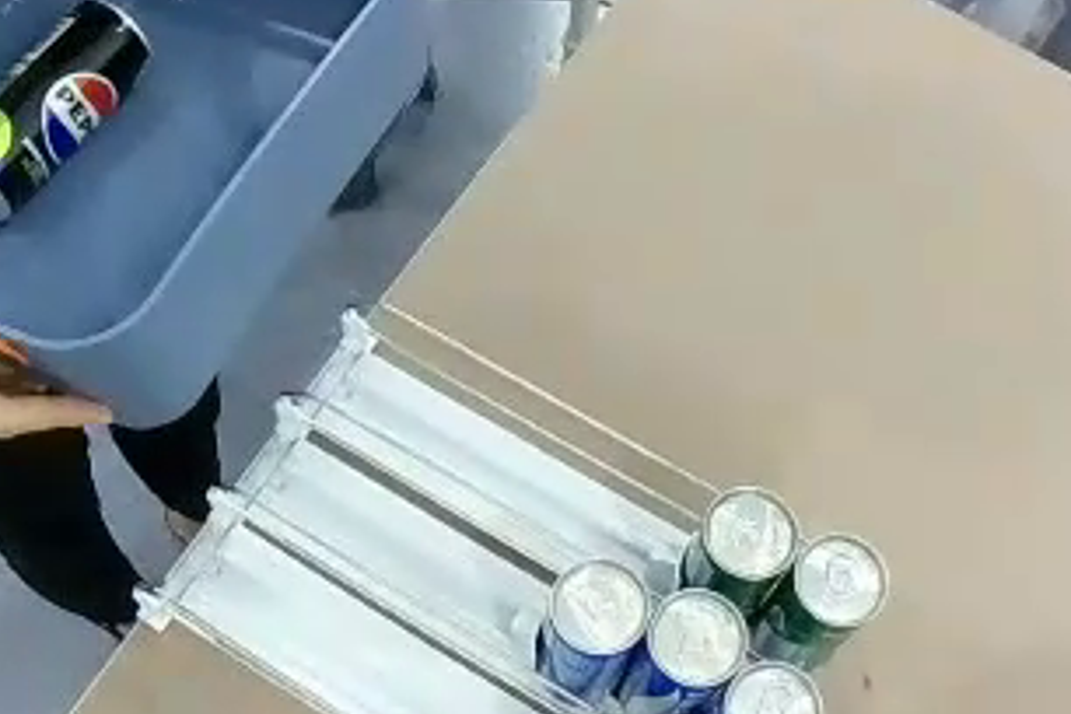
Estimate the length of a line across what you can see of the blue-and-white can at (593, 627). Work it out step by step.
True size ≈ 4.7 cm
Opposite edges: (552, 608), (634, 647)
Size in the image = √((634 - 552)² + (647 - 608)²) = 91 px
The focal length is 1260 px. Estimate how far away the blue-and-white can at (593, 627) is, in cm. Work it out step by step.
Depth = focal length · true size / size in the image = 1260 · 4.7 / 91 = 65.1 cm
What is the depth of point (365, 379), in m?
0.834
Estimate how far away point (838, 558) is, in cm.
64.5
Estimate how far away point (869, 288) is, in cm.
88.0
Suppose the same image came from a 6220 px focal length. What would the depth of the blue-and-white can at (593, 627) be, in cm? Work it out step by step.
Depth = focal length · true size / size in the image = 6220 · 4.7 / 91 = 321.3 cm
